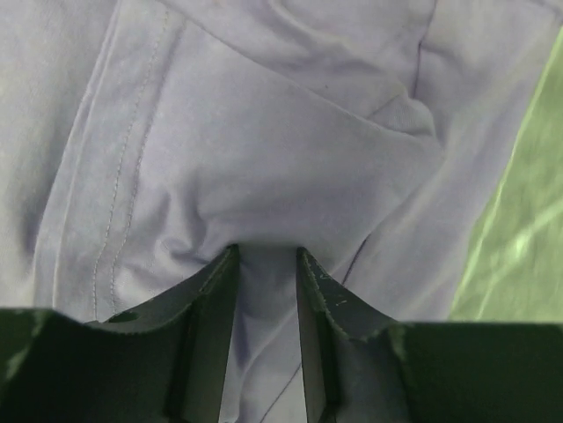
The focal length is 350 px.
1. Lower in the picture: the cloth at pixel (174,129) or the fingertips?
The fingertips.
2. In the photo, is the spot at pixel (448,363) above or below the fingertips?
Below.
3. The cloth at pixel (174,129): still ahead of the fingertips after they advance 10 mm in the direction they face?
Yes.
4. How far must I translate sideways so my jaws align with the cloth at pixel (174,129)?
Left 3.6 cm.
